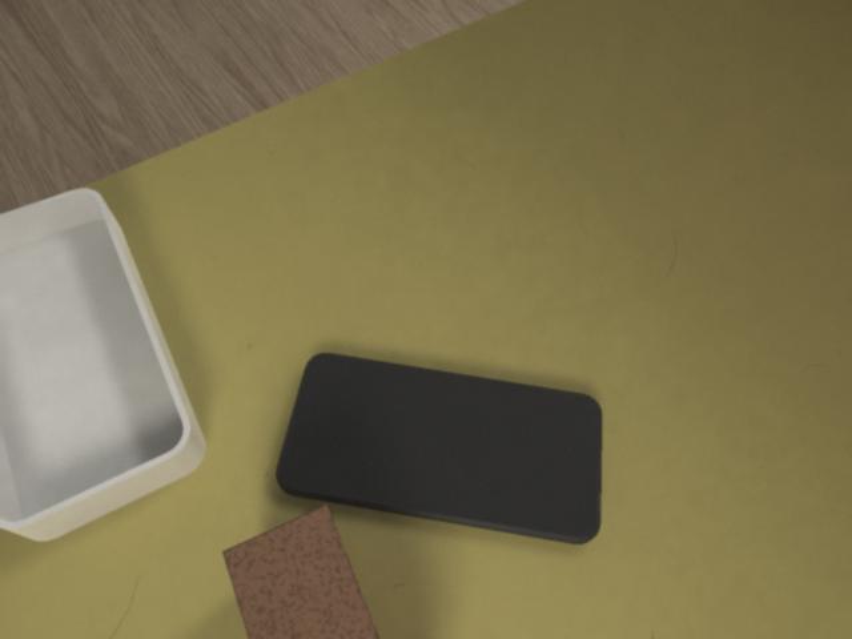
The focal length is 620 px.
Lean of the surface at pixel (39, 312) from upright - 90°
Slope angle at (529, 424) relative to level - 0°
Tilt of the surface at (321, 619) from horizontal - 0°
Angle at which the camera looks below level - 60°
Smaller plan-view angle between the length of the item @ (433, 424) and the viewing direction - 85°
